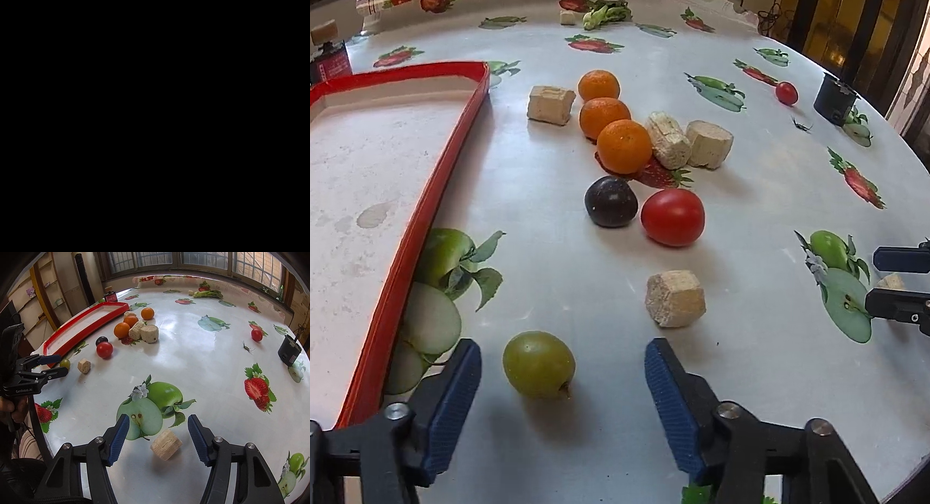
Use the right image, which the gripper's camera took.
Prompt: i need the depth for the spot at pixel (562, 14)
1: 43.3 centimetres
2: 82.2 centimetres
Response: 1: 43.3 centimetres

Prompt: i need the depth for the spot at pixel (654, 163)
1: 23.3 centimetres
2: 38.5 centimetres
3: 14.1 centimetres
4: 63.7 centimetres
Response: 1: 23.3 centimetres

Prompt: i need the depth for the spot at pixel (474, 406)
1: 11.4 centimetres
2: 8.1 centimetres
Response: 1: 11.4 centimetres

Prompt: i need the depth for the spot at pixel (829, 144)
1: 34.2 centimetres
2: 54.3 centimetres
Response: 1: 34.2 centimetres

